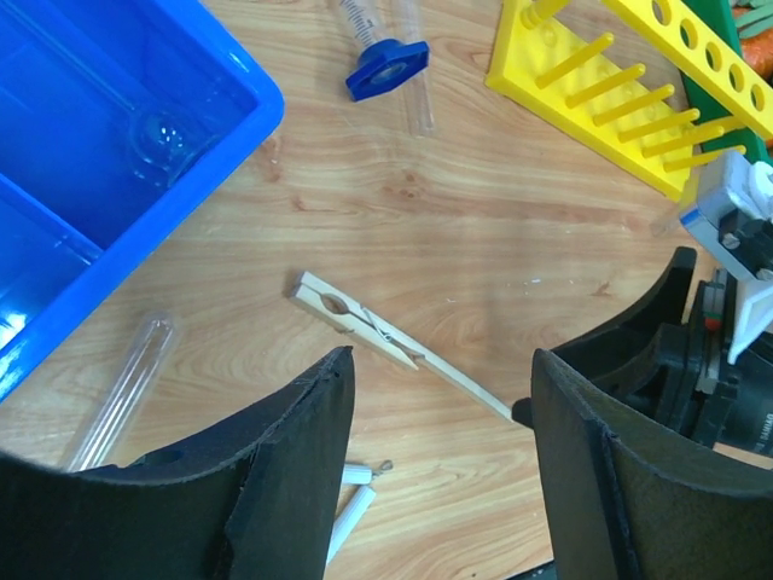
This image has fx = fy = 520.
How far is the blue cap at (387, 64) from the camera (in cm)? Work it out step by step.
Actual span: about 5.1 cm
Opposite edges: (345, 82), (428, 48)
Apparent span = sqrt((428 - 345)^2 + (82 - 48)^2) = 90 px
Depth = focal length * actual span / apparent span = 520 * 5.1 / 90 = 29.5 cm
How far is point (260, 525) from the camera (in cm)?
7.1
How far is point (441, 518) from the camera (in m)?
0.341
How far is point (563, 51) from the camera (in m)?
0.408
